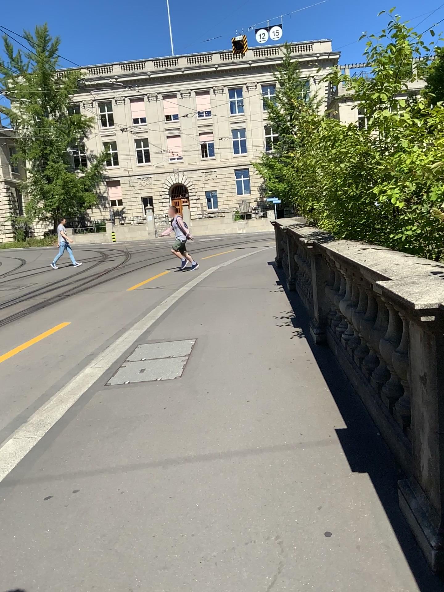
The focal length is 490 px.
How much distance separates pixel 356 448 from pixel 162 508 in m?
1.13

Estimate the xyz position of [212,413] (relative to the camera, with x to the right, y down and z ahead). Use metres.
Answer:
(-0.07, 0.86, 3.55)

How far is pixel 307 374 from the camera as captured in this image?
13.8 ft

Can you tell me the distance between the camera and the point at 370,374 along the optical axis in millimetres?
3211

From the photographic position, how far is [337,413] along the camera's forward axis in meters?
3.33

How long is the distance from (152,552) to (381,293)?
5.02 feet

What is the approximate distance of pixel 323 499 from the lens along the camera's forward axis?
238cm

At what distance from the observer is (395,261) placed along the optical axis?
8.33 ft

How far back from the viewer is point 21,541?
2.35 m

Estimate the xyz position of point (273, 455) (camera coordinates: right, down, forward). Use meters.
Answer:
(0.29, 0.93, 2.85)

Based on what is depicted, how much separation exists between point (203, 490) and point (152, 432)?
0.87 metres

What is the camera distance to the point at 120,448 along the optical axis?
3.17m

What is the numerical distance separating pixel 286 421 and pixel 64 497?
144 centimetres

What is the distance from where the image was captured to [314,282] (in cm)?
498

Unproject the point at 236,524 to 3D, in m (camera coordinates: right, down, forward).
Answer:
(0.06, 1.06, 2.27)

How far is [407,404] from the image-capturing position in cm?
262

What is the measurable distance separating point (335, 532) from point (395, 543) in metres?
0.25
